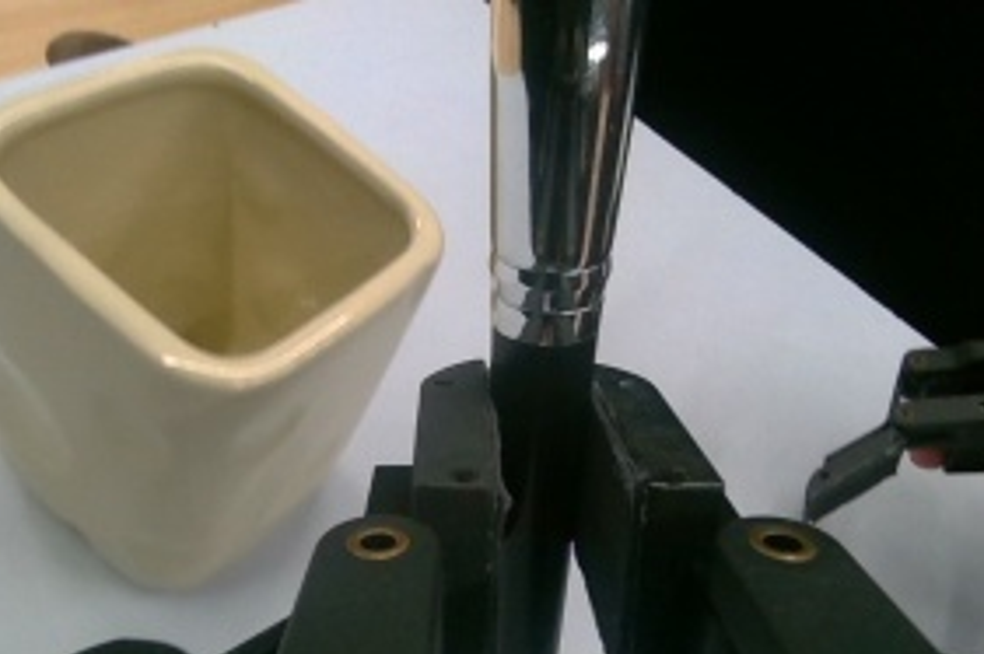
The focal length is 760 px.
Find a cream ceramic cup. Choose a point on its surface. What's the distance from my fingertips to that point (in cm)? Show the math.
Where the fingertips would meet: pixel (524, 463), depth ≈ 11.2 cm
Cream ceramic cup: pixel (187, 295), depth ≈ 23.0 cm
Ahead = object depth - fingertip depth = 23.0 - 11.2 = 11.8 cm
Right of the fingertips ≈ -9.1 cm
Down from the fingertips ≈ -4.4 cm
Straight-line distance = √(ahead² + right² + down²) = √(11.8² + (-9.1)² + (-4.4)²) = 15.5 cm
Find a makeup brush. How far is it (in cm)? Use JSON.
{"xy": [555, 264], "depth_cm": 8.5}
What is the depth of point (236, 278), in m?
0.231
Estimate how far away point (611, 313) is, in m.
0.360
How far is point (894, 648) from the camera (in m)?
0.058
